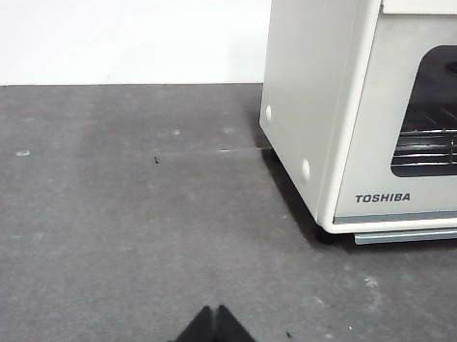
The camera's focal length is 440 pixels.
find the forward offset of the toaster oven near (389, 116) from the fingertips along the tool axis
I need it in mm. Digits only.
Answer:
174
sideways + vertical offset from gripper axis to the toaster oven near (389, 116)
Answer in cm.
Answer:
10.8 to the right, 3.1 up
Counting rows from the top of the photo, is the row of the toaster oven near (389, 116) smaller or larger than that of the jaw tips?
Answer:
smaller
